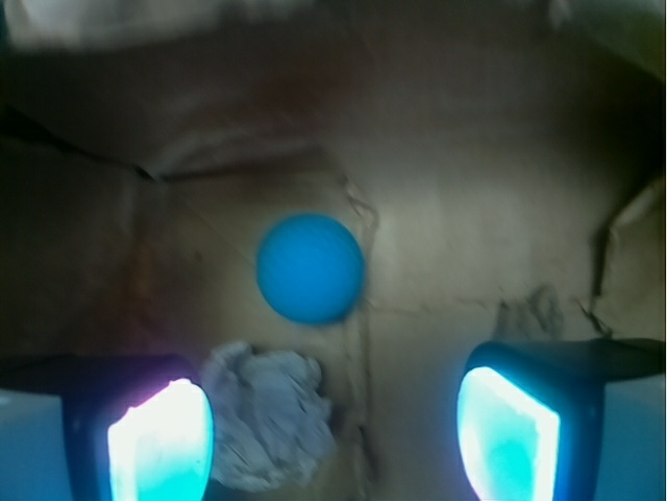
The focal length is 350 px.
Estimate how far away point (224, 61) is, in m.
0.110
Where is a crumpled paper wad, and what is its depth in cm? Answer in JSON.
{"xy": [269, 418], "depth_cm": 11.5}
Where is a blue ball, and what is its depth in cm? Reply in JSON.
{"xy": [311, 268], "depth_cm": 12.2}
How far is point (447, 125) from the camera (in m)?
0.143
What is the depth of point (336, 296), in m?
0.125
